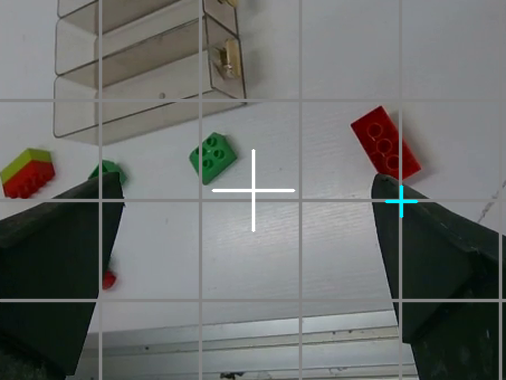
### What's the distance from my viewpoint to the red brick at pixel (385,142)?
About 368 mm.

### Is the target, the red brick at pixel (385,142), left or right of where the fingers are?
Right.

